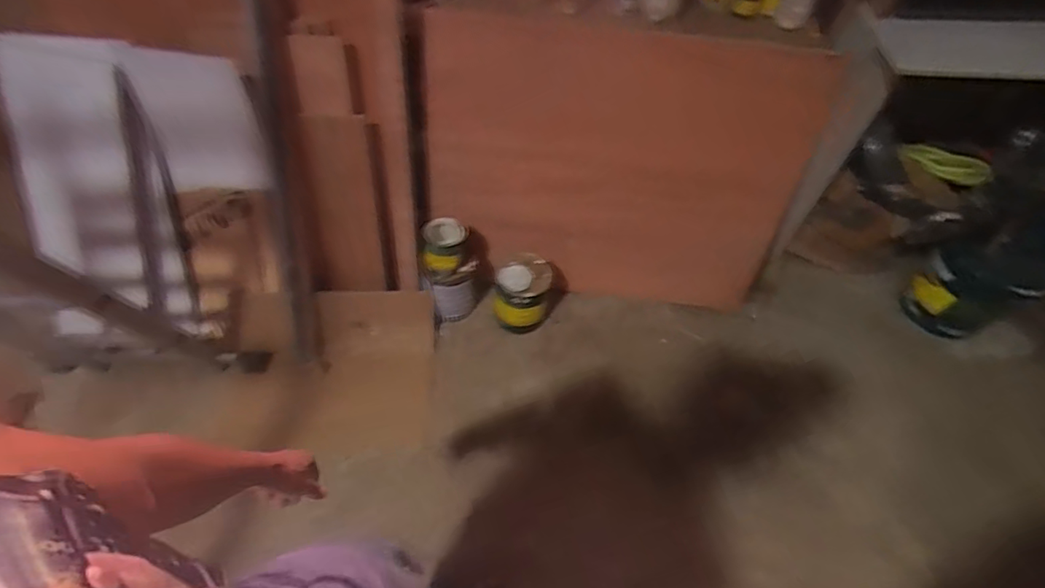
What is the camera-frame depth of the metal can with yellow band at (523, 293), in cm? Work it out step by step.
Edges: (523, 253), (523, 332)
True size across the view ≈ 24.0 cm
Size in pixels = 332 - 253 = 79 px
Focal length ≈ 540 px
Distance = focal length * true size / size in pixels = 540 * 24.0 / 79 = 164.1 cm
